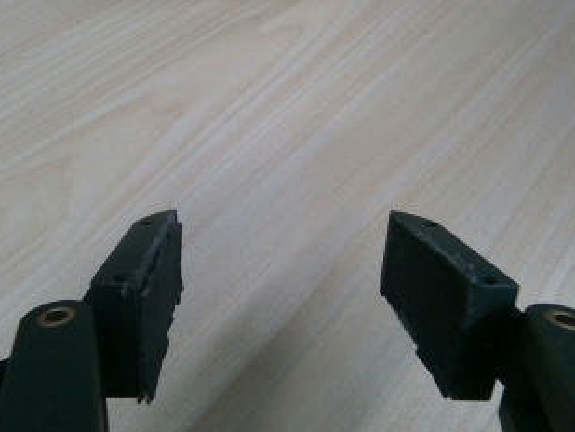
> How far away from the viewer does the surface at (x=432, y=213) sit? Use a full sentence.
The surface at (x=432, y=213) is at a depth of 0.167 metres.
> Looking at this photo, would you say the surface at (x=322, y=17) is nearer to the camera than the surface at (x=386, y=326)?
No
> How do the surface at (x=348, y=373) and the surface at (x=285, y=94) compare, which is closer to the camera? Use a full sentence.
Between the surface at (x=348, y=373) and the surface at (x=285, y=94), the one that comes first in depth is the surface at (x=348, y=373).
> Let me check the distance from the surface at (x=386, y=326) to the surface at (x=285, y=94). Use a full sentence.
The vector from the surface at (x=386, y=326) to the surface at (x=285, y=94) has a length of 0.110 metres.
